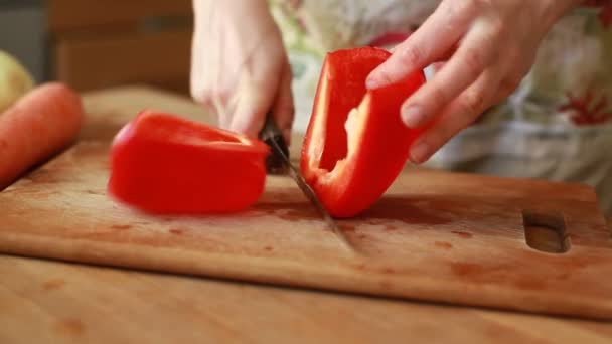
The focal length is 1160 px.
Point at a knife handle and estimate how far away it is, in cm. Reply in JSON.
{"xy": [280, 141], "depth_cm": 69.0}
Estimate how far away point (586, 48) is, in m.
0.737
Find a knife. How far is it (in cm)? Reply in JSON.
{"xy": [287, 167], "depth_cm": 68.3}
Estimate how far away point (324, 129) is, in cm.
64.4
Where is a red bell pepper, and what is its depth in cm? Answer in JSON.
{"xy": [356, 132], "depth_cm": 61.3}
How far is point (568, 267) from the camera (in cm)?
58.3
